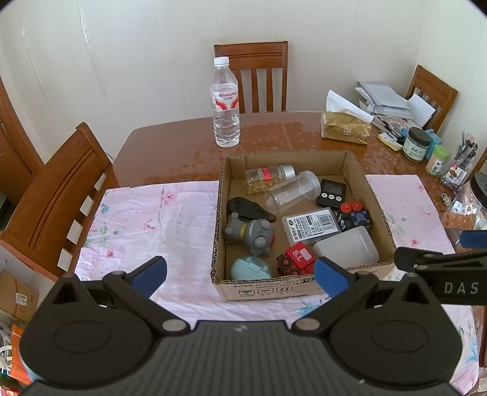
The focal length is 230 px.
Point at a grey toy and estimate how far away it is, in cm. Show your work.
Pixel: (256, 234)
Edges: (225, 229), (273, 241)
Size in the image = √((273 − 225)² + (241 − 229)²) = 49 px
Real size ≈ 7.3 cm
Distance = focal length × real size ÷ size in the image = 230 × 7.3 ÷ 49 = 34.3 cm
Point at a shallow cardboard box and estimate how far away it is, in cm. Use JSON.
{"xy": [340, 167], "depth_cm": 43.1}
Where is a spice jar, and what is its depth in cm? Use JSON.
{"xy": [416, 143], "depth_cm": 44.3}
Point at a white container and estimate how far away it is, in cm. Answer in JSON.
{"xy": [352, 248], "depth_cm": 28.8}
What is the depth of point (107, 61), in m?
0.942
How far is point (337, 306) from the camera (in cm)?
6.7
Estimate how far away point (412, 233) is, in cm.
34.8
